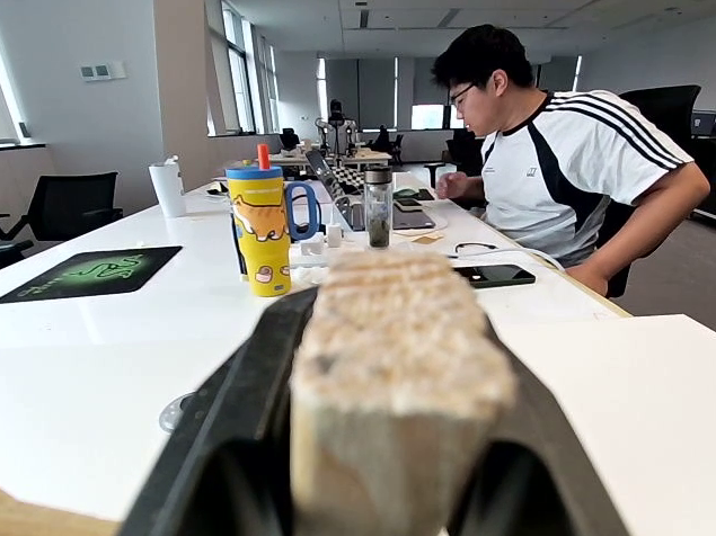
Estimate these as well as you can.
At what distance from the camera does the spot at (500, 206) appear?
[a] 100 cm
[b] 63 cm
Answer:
[a] 100 cm
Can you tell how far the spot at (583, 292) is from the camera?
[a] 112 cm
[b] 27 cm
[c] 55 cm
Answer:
[c] 55 cm
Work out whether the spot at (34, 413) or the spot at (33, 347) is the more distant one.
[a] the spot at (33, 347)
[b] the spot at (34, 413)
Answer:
[a] the spot at (33, 347)
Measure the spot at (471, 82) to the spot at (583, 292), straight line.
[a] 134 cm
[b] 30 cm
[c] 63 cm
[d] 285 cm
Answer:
[c] 63 cm
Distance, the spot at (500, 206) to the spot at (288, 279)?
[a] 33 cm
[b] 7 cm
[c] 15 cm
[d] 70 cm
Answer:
[d] 70 cm
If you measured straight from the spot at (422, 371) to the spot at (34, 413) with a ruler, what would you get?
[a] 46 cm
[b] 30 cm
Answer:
[a] 46 cm
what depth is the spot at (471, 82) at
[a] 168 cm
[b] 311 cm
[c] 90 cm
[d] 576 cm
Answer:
[c] 90 cm
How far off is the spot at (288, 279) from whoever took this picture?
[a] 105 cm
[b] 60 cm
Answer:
[b] 60 cm
